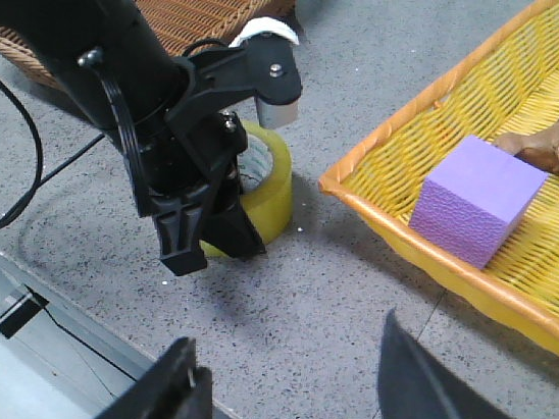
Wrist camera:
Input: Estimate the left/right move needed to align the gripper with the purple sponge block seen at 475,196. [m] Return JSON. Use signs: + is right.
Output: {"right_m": 0.120}
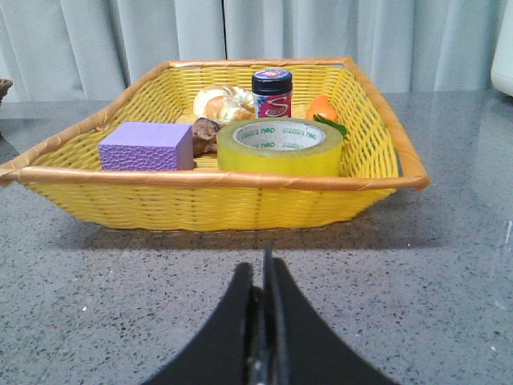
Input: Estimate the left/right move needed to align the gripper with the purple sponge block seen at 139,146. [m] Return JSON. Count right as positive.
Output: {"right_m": -0.095}
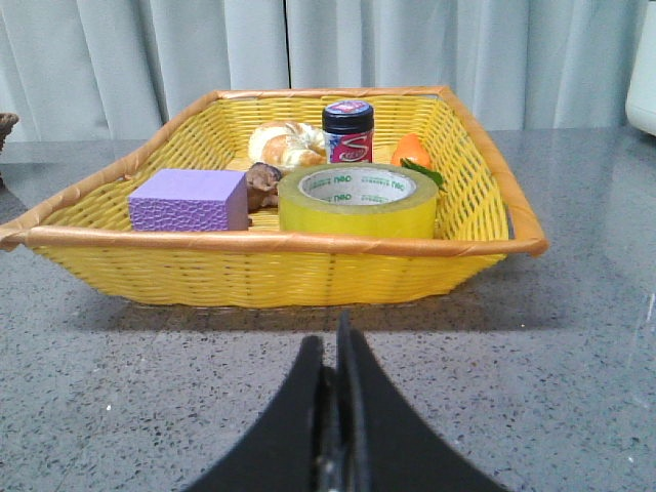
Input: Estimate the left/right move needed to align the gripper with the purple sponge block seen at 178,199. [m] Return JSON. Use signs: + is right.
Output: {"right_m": -0.096}
